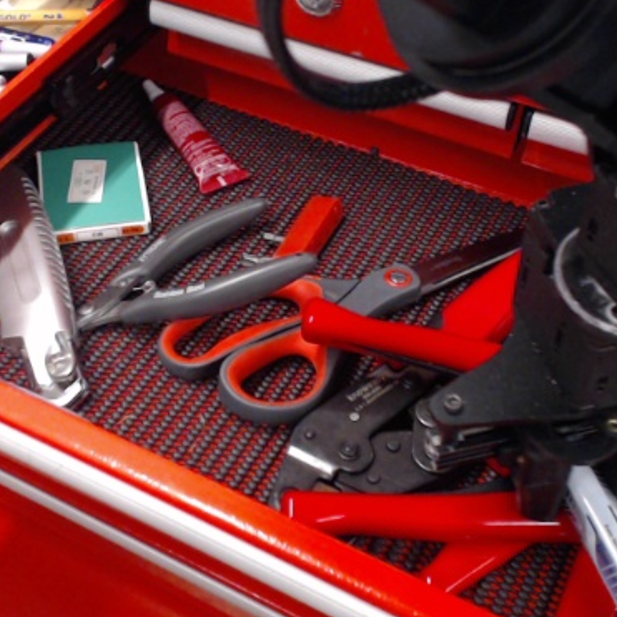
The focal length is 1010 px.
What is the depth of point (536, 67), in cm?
14.9
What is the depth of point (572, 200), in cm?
28.0
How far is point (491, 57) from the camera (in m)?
0.15
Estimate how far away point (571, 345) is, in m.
0.27
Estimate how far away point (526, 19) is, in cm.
14.4
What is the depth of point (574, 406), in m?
0.28
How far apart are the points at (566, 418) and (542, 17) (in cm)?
17.1
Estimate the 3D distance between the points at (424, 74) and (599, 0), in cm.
3.0
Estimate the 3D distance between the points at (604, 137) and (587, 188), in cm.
10.6
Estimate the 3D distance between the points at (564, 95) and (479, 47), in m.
0.03
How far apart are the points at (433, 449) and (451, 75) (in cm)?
16.6
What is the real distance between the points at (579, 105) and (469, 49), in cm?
4.0
